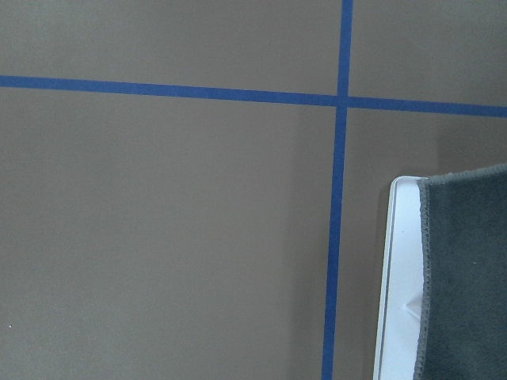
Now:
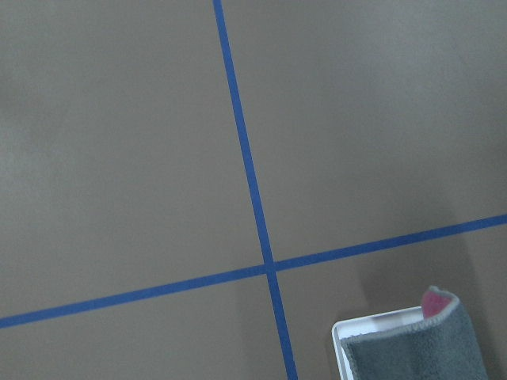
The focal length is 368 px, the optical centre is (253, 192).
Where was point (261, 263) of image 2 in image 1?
[334, 94]
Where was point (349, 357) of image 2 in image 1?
[423, 199]
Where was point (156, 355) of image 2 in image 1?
[198, 159]
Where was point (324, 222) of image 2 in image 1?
[417, 67]
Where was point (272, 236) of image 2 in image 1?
[355, 67]
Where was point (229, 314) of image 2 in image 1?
[285, 139]
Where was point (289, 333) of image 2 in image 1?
[344, 175]
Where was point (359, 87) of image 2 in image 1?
out of view
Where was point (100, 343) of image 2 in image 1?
[140, 133]
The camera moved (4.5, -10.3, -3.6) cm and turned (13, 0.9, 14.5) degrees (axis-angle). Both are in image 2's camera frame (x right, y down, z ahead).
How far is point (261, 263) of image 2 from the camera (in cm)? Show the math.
Match in image 1: (334, 94)
Lens distortion: small
Without the rotation = (334, 94) rotated by (-13, -0.9, -14.5) degrees = (309, 163)
Parallax in y = 163 - 263 = -100 px
Pixels from centre = 163 - 192 = -29 px
Depth = (focal length * move down - pixels from centre * move ahead) / parallax = (368 * (-10.3) - (-29) * (-3.6)) / (-100) = (-3790.4 - 104.4) / (-100) = -3894.8 / (-100) = 38.9 cm
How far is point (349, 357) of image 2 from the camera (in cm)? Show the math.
Match in image 1: (423, 199)
Lens distortion: small
Without the rotation = (423, 199) rotated by (-13, -0.9, -14.5) degrees = (426, 240)
Parallax in y = 240 - 357 = -117 px
Pixels from centre = 240 - 192 = 48 px
Depth = (focal length * move down - pixels from centre * move ahead) / parallax = (368 * (-10.3) - 48 * (-3.6)) / (-117) = (-3790.4 - (-172.8)) / (-117) = -3617.6 / (-117) = 30.9 cm
